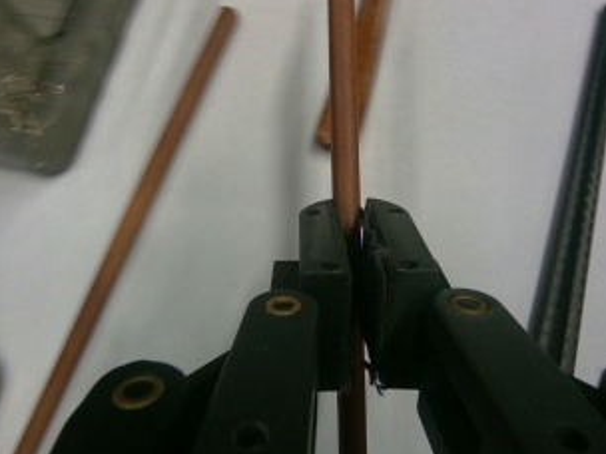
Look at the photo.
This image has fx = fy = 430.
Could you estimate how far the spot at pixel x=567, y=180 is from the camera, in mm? 154 mm
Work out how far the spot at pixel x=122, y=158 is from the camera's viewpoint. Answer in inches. 6.6 in
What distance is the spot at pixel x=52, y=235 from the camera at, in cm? 16.1 cm
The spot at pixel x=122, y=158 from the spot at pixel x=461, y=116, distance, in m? 0.131 m
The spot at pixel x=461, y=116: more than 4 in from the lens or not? Yes
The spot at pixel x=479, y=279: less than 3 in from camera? No
